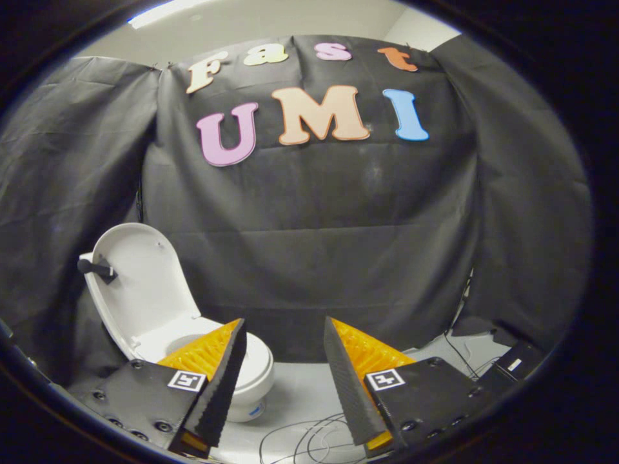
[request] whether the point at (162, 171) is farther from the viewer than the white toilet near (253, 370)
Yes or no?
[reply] yes
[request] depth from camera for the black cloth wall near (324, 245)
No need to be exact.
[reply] roughly 31 inches
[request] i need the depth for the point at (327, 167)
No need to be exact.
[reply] roughly 29 inches
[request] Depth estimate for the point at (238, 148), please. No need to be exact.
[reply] roughly 29 inches
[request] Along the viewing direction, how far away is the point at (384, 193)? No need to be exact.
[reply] roughly 29 inches
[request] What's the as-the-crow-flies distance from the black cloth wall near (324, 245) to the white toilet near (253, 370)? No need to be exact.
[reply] roughly 21 inches
